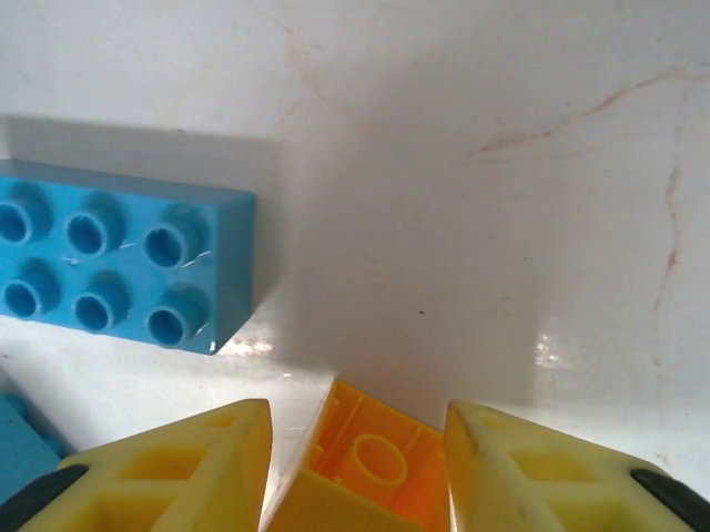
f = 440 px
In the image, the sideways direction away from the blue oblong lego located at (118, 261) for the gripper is right.
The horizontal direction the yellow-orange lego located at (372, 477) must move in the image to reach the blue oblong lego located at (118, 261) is left.
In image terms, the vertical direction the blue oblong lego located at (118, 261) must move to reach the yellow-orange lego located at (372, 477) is down.
